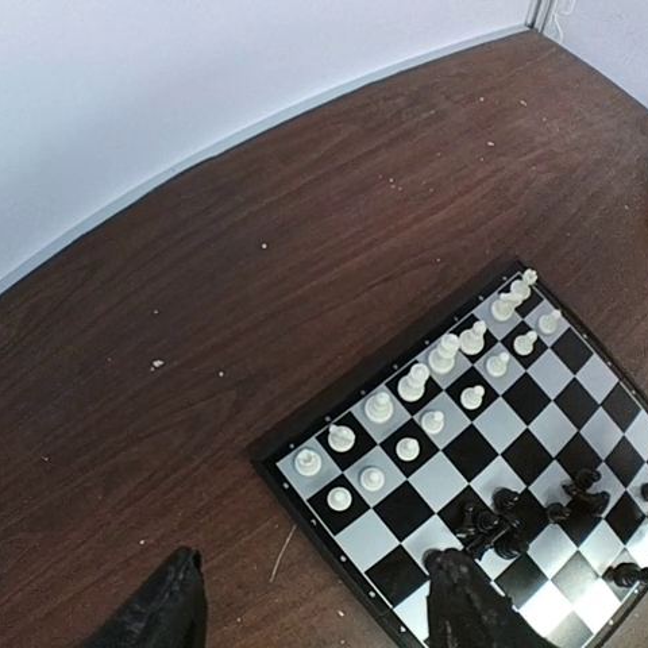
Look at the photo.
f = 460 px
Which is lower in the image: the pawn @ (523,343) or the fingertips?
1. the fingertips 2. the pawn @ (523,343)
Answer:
1
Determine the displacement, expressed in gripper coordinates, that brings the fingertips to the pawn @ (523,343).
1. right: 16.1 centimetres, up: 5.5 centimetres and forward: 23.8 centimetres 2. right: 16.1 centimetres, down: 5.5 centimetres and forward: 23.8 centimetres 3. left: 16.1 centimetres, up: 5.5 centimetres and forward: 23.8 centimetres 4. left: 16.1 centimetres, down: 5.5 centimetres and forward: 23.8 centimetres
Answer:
2
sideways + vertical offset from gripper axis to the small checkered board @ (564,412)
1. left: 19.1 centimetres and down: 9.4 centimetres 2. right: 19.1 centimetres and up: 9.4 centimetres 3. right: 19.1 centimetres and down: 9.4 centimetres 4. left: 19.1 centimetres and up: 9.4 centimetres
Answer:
3
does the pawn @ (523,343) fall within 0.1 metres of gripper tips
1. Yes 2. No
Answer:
2
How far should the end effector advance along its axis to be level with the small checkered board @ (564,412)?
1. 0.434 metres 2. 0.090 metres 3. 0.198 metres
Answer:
3
